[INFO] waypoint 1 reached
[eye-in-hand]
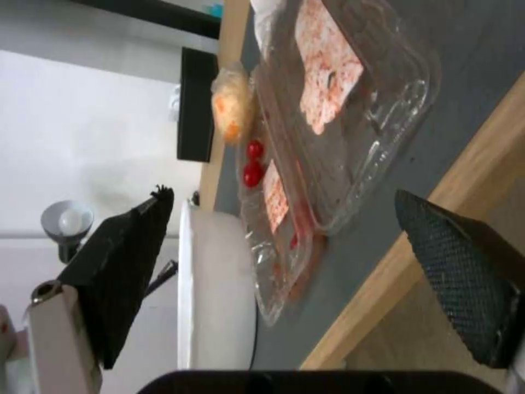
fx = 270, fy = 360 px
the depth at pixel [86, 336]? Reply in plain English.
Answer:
7.0 centimeters from the camera.
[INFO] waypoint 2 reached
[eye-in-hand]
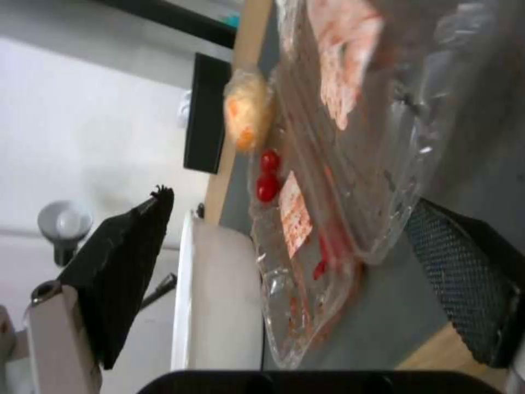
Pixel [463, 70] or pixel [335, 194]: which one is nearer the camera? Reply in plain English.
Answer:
Pixel [463, 70] is in front.
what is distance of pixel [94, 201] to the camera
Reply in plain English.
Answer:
90.8 centimeters from the camera.
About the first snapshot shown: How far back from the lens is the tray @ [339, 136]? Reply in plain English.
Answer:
Roughly 21.1 centimeters from the viewpoint.
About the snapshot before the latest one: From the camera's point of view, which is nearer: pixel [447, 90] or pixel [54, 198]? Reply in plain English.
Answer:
Pixel [447, 90].
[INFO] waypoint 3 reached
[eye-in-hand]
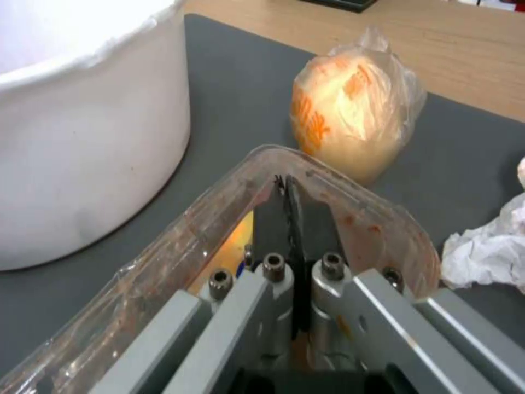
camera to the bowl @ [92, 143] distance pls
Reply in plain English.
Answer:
14.1 centimeters.
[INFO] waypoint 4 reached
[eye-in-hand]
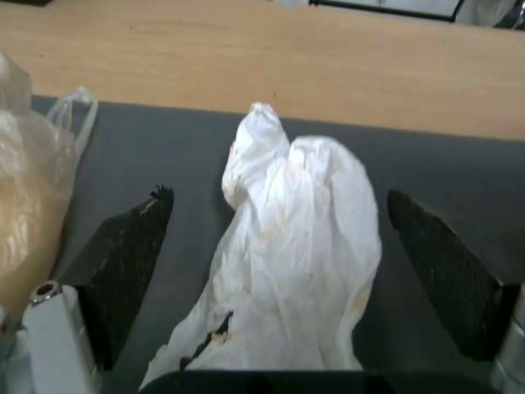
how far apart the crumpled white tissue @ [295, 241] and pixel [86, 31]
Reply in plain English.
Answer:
28.7 centimeters or so.
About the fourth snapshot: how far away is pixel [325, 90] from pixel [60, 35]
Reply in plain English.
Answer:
Best guess: 25.7 centimeters.
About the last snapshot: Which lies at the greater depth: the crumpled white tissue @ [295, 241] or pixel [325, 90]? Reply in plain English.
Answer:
Pixel [325, 90] is the farther one.
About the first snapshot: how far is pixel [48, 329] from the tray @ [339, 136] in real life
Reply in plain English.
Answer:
That's roughly 19.4 centimeters.
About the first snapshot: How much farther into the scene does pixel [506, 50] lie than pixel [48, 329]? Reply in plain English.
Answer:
Depth difference is 5.0 centimeters.
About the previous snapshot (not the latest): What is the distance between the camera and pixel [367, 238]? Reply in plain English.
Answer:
Maybe 15.8 centimeters.
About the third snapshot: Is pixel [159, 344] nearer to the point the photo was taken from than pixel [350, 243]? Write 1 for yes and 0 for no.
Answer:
1
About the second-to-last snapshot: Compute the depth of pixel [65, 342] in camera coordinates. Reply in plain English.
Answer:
Roughly 14.0 centimeters from the viewpoint.
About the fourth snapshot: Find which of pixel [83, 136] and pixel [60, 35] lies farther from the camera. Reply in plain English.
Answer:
I'd go with pixel [60, 35].
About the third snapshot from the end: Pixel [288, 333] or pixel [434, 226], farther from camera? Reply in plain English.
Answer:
Pixel [288, 333] lies farther out.
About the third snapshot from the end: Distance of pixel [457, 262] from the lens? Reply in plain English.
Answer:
I'd say 8.6 centimeters.
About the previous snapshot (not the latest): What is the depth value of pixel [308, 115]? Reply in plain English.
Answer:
Close to 18.4 centimeters.
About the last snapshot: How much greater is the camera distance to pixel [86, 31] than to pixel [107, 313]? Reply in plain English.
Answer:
I'd say 19.2 centimeters.
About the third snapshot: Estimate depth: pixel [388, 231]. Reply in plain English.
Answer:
Looks like 16.0 centimeters.
